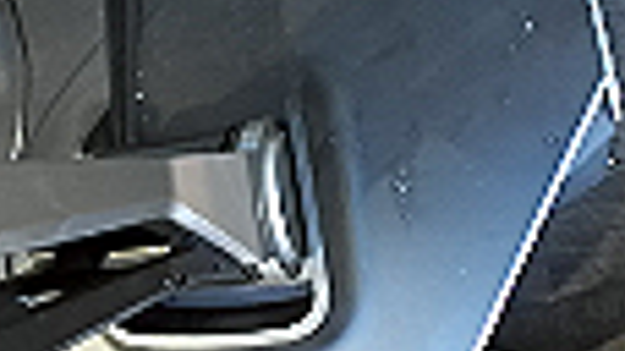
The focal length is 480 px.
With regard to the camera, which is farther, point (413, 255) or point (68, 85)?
point (68, 85)

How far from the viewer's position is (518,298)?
26.08 inches

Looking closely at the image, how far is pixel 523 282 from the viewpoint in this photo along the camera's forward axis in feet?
2.16

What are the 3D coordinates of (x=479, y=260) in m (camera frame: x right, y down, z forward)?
(0.123, 0.063, 0.369)

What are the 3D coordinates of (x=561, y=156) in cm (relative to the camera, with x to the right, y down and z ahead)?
(17.9, -1.4, 36.3)

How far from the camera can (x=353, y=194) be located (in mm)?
393

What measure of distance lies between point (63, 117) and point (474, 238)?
15.89 inches

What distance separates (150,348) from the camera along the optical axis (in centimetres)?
41.0

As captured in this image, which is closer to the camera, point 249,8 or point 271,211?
point 271,211

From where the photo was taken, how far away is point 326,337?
38.6 centimetres

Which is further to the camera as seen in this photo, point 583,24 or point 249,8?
point 249,8

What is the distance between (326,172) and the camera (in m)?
0.40

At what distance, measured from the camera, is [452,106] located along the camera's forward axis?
383 mm

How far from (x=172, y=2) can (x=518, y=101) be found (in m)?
0.35

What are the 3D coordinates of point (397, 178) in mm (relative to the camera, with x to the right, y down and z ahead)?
(66, 2, 386)

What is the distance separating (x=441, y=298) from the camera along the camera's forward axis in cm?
37.2

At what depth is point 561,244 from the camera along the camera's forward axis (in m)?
0.65

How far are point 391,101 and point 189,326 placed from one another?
256 millimetres

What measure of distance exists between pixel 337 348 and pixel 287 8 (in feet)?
0.96

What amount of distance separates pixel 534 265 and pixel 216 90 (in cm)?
47.4

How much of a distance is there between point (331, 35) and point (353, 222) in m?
0.16
